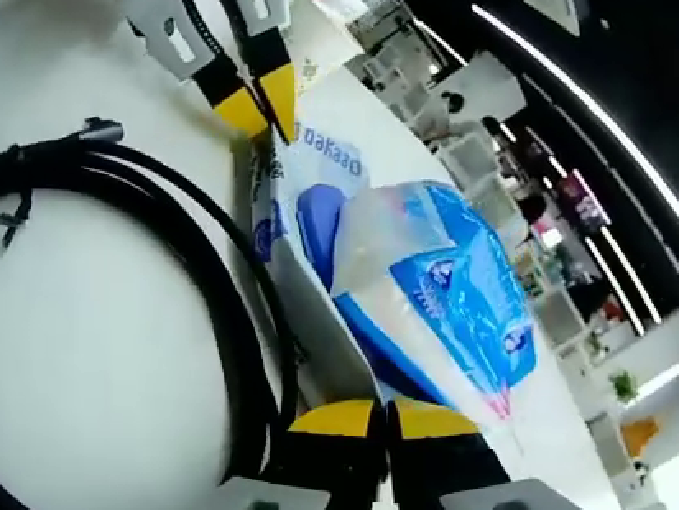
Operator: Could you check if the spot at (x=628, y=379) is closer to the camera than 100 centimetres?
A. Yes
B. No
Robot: B. No
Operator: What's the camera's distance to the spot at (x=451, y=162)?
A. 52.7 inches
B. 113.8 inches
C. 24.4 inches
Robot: B. 113.8 inches
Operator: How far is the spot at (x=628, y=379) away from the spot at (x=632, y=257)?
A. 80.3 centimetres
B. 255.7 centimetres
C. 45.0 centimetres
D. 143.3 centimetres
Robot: B. 255.7 centimetres
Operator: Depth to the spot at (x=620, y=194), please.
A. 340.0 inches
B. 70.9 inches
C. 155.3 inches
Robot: C. 155.3 inches
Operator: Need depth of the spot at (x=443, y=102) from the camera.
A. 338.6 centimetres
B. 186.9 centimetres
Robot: A. 338.6 centimetres
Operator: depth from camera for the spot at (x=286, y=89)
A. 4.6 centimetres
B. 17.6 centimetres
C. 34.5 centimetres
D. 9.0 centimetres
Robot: B. 17.6 centimetres
